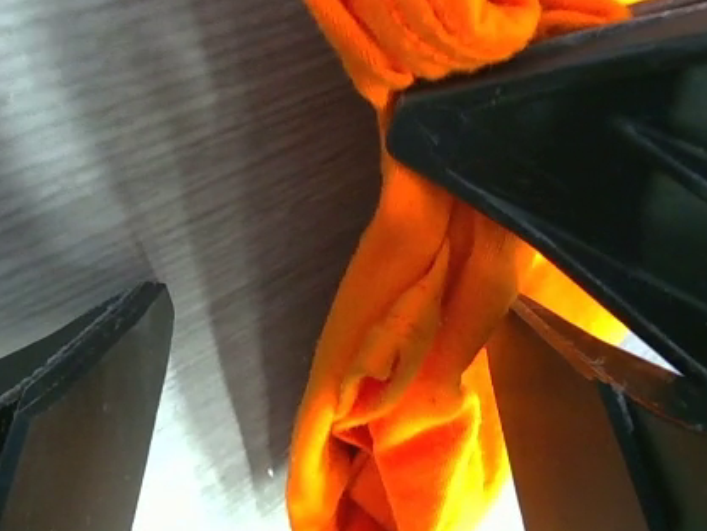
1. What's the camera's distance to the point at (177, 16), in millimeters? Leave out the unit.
134
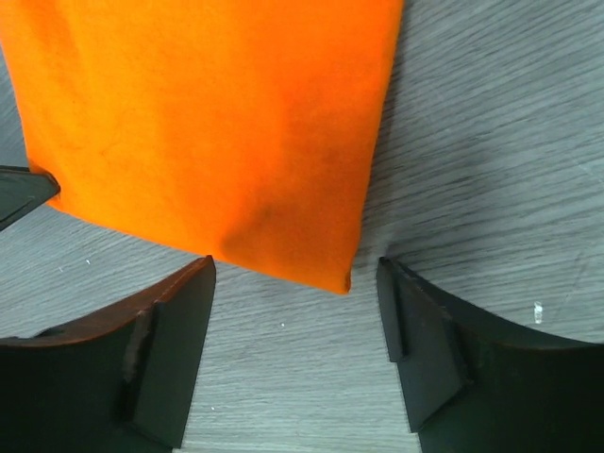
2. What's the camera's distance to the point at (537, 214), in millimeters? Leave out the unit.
123
